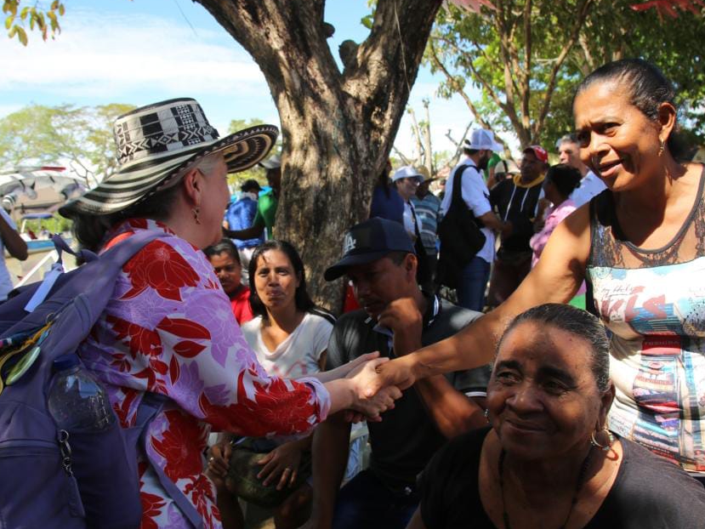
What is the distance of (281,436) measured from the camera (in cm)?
161

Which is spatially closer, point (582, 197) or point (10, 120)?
point (582, 197)

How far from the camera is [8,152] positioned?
64941 millimetres

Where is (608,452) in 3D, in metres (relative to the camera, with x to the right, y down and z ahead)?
(0.62, 0.46, 1.61)

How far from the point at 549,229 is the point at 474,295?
123 centimetres

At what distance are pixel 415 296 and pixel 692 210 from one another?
1168 mm

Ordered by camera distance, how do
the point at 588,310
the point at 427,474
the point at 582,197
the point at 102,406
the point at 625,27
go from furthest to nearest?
the point at 625,27
the point at 582,197
the point at 588,310
the point at 427,474
the point at 102,406

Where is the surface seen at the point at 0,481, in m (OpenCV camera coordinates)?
(-0.64, 0.40, 1.16)

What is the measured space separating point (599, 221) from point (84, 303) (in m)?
1.54

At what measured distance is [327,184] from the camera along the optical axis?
451cm

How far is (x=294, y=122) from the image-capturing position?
14.9ft

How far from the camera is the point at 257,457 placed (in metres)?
3.03

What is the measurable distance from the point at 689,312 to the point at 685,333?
7 cm

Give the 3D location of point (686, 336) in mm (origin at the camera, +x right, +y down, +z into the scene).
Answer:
(929, 200, 1851)

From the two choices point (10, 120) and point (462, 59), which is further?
point (10, 120)

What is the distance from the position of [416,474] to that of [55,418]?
1.76 m

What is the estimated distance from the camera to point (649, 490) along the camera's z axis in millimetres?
1515

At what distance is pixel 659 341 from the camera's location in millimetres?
1901

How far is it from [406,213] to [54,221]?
31767 mm

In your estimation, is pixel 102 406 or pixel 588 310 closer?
pixel 102 406

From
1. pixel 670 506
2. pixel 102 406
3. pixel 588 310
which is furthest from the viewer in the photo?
pixel 588 310

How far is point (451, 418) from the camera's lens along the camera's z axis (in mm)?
2282

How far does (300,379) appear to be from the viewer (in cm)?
181
